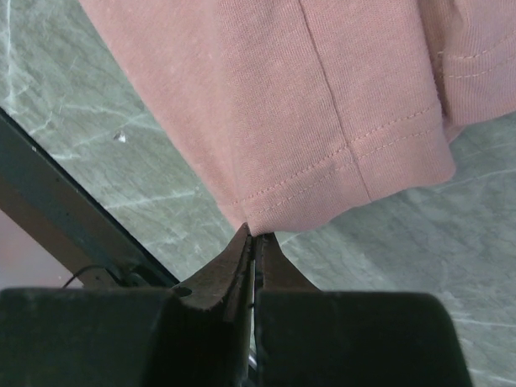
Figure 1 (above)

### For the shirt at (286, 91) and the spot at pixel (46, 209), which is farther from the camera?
The spot at pixel (46, 209).

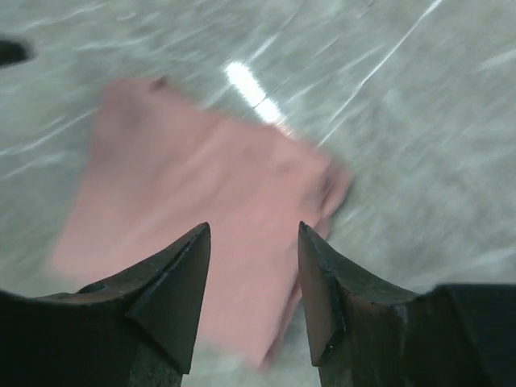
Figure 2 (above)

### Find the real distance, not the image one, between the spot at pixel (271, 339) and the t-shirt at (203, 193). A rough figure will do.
The distance is about 150 mm.

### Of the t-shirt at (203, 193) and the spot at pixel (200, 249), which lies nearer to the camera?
The spot at pixel (200, 249) is nearer.

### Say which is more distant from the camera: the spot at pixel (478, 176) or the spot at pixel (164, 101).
The more distant is the spot at pixel (164, 101).

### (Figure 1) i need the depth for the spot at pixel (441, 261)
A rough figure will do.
Around 164 mm.

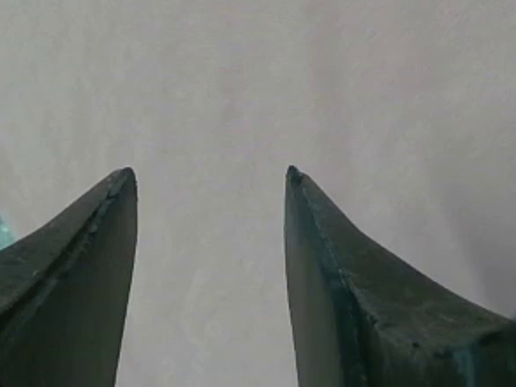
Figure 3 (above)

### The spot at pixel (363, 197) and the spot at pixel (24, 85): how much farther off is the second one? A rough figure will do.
Looks like 49 mm.

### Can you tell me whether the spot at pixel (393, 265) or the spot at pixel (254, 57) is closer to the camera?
The spot at pixel (393, 265) sits closer.

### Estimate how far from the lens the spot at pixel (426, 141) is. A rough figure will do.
223 mm from the camera.

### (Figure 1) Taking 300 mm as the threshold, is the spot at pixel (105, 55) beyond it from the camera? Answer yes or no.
no

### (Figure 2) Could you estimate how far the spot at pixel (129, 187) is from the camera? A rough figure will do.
About 328 mm.

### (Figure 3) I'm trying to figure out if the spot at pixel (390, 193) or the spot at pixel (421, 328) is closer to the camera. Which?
The spot at pixel (421, 328) sits closer.

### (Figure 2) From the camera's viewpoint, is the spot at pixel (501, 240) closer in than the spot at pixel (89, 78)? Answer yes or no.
yes

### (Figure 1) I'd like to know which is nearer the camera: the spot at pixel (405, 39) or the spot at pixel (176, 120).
I'd say the spot at pixel (405, 39).

